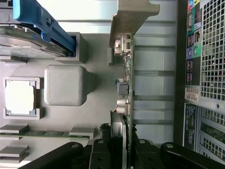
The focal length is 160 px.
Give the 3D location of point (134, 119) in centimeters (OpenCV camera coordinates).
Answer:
(3.6, 5.6, 25.6)

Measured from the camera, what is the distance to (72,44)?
201 mm

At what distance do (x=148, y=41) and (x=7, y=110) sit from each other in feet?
0.806

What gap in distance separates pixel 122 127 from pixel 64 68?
0.205 ft

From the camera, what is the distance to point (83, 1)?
0.814 ft

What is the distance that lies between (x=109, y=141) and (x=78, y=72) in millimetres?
55

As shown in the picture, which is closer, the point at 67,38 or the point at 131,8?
the point at 131,8

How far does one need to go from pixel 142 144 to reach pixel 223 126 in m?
0.119

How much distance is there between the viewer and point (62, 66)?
0.356 ft

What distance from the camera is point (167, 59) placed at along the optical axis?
0.819 ft

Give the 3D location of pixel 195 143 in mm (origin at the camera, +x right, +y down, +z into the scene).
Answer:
(127, 90, 239)

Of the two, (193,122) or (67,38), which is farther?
(193,122)

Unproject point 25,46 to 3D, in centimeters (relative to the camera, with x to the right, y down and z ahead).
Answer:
(-8.1, -3.5, 14.3)

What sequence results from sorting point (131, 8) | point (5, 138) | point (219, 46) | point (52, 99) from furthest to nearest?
point (5, 138), point (219, 46), point (52, 99), point (131, 8)

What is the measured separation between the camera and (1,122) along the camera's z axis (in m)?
0.250

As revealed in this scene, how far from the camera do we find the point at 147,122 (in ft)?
0.839

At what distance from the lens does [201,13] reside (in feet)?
0.642

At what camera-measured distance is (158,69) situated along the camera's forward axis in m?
0.251

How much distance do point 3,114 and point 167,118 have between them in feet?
0.850

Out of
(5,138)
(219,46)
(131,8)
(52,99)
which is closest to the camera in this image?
(131,8)

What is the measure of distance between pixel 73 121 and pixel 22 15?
7.50 inches

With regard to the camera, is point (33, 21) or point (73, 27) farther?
point (73, 27)

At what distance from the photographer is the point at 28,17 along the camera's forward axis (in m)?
0.093
